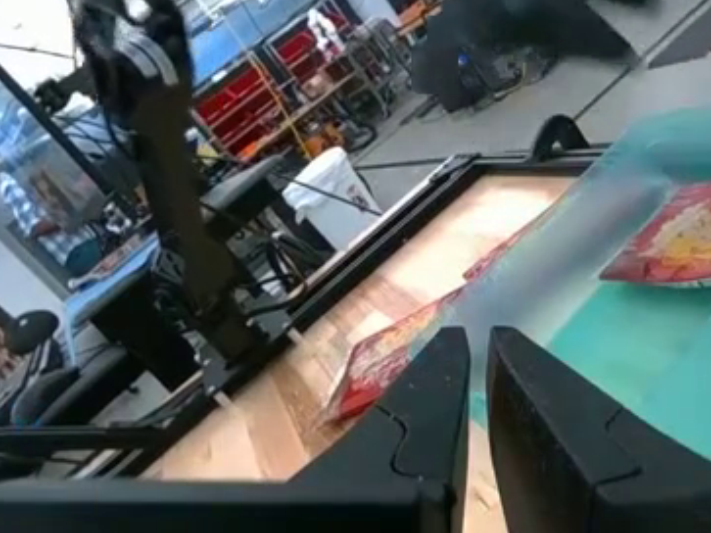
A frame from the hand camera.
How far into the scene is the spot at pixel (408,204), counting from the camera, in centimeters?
84.4 cm

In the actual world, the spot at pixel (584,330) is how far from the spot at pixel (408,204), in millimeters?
452 mm

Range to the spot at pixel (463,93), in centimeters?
492.4 cm

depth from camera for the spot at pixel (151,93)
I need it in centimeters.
56.1 cm

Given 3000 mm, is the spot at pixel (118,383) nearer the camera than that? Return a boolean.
True

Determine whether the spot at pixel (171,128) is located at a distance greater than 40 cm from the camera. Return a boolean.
True

